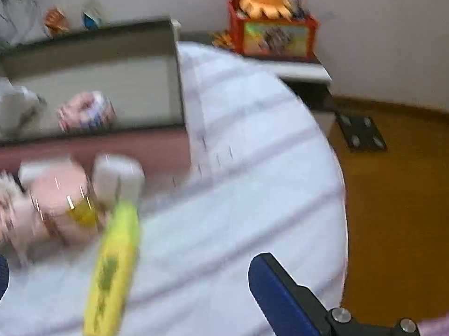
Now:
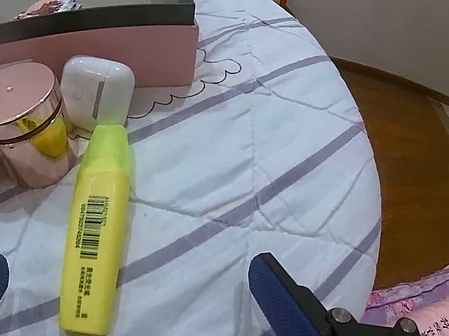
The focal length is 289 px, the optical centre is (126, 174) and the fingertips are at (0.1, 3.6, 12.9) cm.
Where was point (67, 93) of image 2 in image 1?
[97, 182]
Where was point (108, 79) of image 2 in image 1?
[125, 175]
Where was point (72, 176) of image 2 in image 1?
[99, 240]
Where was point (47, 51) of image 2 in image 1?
[82, 148]
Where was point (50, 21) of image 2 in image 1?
[84, 133]
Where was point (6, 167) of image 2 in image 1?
[55, 232]
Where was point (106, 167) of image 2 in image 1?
[120, 236]
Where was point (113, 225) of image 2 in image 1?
[121, 273]
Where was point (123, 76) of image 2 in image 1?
[136, 173]
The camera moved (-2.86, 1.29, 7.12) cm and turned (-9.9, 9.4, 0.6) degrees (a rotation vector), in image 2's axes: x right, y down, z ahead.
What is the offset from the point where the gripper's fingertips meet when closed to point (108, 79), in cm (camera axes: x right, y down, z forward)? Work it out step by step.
Same point in image 1: (125, 175)
Lens distortion: too large to triangulate
Estimated depth ≈ 14.6 cm
Right of the camera ≈ -0.9 cm
Down from the camera ≈ -5.0 cm
From the fingertips = (right, down, depth) - fingertips = (-0.9, -5.0, 14.6) - (0.1, 3.6, 12.9) = (-1.0, -8.6, 1.7) cm
Would closing now pinch that exact spot? no
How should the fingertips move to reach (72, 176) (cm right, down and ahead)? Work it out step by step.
Same point in image 1: (99, 240)
Lens distortion: small
Without the rotation = (99, 240) rotated by (9.9, -9.4, -0.6) degrees = (52, 191)
Shift in x = 52 - 72 = -20 px
Pixels from centre = 52 - 126 = -74 px
Depth = (focal length × move right - pixels from centre × move ahead) / shift = (289 × (-2.86) - (-74) × 7.12) / (-20) = (-826.54 - (-526.88)) / (-20) = -299.66 / (-20) = 15.0 cm
Right of the camera = (x - centre x) × depth / focal length = (72 - 126) × 15.0 / 289 = -2.8 cm
Down from the camera = (y - centre y) × depth / focal length = (176 - 174) × 15.0 / 289 = 0.1 cm
From the fingertips = (right, down, depth) - fingertips = (-2.8, 0.1, 15.0) - (0.1, 3.6, 12.9) = (-2.9, -3.5, 2.1) cm
Would closing now pinch that exact spot? no
